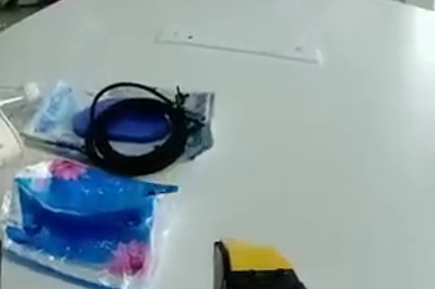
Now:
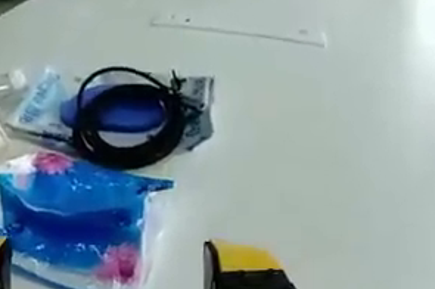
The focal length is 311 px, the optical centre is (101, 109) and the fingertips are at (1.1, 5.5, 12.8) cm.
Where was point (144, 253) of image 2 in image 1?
[153, 249]
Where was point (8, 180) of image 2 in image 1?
[27, 184]
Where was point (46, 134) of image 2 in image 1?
[60, 143]
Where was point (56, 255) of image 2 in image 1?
[72, 251]
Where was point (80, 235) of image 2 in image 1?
[93, 233]
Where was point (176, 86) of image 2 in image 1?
[180, 100]
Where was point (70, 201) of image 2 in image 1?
[83, 203]
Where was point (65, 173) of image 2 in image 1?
[79, 179]
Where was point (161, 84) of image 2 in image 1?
[166, 99]
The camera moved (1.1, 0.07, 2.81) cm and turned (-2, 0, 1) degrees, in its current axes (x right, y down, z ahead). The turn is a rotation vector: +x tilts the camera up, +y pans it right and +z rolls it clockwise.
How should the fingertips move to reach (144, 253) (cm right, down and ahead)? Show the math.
Same point in image 1: (153, 249)
Lens distortion: significant, but it mostly cancels in the depth
Corrected for the turn = (153, 249) rotated by (2, 0, -1) degrees = (155, 235)
Disparity in y = 235 - 253 = -18 px
Pixels from centre = 235 - 109 = 126 px
Depth = (focal length * move down - pixels from centre * move ahead) / disparity = (311 * 0.07 - 126 * 2.81) / (-18) = (21.77 - 354.06) / (-18) = -332.29 / (-18) = 18.5 cm
Right of the camera: about 2.8 cm
Down from the camera: about 9.4 cm
From the fingertips = (right, down, depth) - fingertips = (2.8, 9.4, 18.5) - (1.1, 5.5, 12.8) = (1.7, 3.9, 5.7) cm
If I closed now, would that point be between the fingertips? no
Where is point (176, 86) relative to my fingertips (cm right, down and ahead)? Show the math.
Same point in image 1: (180, 100)
Lens distortion: small
Corrected for the turn = (180, 100) rotated by (2, 0, -1) degrees = (180, 88)
Disparity in x = 180 - 176 = 4 px, too small to triangulate
Estimated depth: about 31.4 cm
Right of the camera = (x - centre x) * depth / focal length = (176 - 101) * 31.4 / 311 = 7.6 cm
Down from the camera = (y - centre y) * depth / focal length = (86 - 109) * 31.4 / 311 = -2.3 cm
From the fingertips = (right, down, depth) - fingertips = (7.6, -2.3, 31.4) - (1.1, 5.5, 12.8) = (6.5, -7.8, 18.6) cm
If I closed now, would that point be between the fingertips? no
